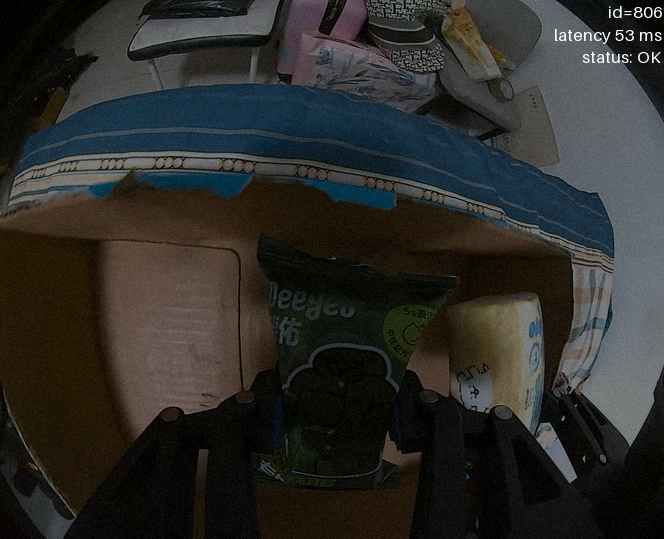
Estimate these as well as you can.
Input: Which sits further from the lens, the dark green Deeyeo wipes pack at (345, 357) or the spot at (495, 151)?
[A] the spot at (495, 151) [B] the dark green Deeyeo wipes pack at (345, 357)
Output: [A] the spot at (495, 151)
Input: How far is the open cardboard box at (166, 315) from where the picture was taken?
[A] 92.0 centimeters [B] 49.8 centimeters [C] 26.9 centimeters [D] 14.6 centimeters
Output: [D] 14.6 centimeters
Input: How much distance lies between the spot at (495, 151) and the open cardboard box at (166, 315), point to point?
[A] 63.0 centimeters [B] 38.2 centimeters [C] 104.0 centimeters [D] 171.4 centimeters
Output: [B] 38.2 centimeters
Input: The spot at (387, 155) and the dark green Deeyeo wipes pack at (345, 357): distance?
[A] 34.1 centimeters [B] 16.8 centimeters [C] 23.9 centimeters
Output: [B] 16.8 centimeters
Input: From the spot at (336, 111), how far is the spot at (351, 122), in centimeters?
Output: 1.5 centimeters
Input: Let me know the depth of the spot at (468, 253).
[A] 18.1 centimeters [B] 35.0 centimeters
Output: [A] 18.1 centimeters
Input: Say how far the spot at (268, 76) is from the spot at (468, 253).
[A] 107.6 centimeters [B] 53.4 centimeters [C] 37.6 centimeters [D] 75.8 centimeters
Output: [A] 107.6 centimeters
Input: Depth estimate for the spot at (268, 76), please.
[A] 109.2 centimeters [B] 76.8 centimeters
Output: [B] 76.8 centimeters
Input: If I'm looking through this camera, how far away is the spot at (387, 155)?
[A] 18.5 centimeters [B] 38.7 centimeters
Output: [A] 18.5 centimeters
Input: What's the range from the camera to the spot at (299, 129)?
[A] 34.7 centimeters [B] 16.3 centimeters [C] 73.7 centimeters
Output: [B] 16.3 centimeters
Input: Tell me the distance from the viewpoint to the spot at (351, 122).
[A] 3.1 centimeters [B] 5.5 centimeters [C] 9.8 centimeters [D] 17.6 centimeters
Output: [D] 17.6 centimeters
